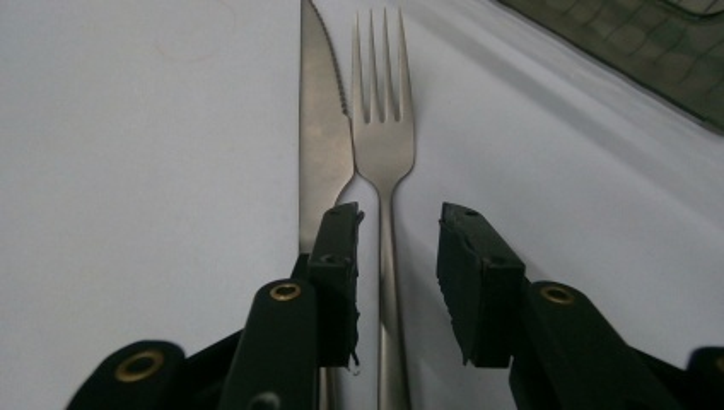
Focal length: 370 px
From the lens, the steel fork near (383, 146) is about 5.5 inches away.
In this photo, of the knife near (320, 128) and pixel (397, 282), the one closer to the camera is pixel (397, 282).
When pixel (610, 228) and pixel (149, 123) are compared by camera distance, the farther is pixel (149, 123).
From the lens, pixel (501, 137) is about 5.4 inches away.
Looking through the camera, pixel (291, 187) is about 5.5 inches away.
